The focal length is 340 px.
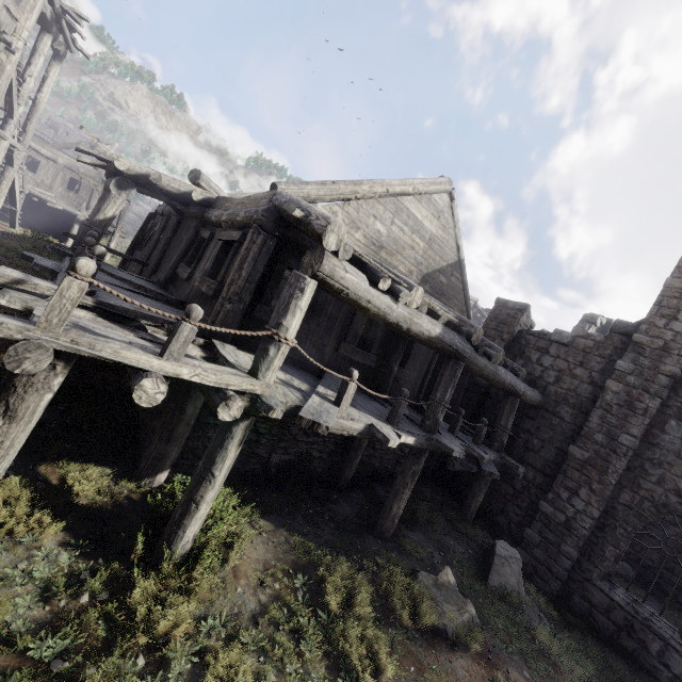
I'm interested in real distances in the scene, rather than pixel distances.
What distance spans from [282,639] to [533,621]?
6052 mm

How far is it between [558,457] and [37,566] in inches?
508

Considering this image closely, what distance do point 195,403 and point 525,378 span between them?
1143 centimetres

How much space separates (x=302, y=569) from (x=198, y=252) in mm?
8186

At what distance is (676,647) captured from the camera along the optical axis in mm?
8258

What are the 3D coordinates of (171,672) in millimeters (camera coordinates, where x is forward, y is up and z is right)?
(3672, -3574, -1830)

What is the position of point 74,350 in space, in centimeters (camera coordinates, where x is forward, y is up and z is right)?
(328, -9, -257)

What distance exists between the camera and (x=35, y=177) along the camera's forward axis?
75.9 feet

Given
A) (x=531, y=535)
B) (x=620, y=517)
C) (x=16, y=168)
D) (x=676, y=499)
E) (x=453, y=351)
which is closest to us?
(x=453, y=351)

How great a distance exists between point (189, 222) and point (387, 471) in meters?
10.4

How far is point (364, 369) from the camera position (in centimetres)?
914

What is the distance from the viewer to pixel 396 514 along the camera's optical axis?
766cm

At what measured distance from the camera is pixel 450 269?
1051 cm

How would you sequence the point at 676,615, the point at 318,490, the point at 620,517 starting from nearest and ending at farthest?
the point at 318,490, the point at 620,517, the point at 676,615

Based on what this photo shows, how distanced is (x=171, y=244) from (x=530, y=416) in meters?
13.9

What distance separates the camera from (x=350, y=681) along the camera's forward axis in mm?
4383

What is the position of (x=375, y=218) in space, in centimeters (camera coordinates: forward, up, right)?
(844, 302, 86)

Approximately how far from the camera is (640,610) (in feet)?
29.2

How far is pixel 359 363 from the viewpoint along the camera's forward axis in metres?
8.98

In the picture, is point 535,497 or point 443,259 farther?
point 535,497

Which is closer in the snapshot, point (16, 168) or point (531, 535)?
point (531, 535)

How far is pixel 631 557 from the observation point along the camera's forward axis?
1620 cm

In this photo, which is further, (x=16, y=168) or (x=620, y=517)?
(x=16, y=168)
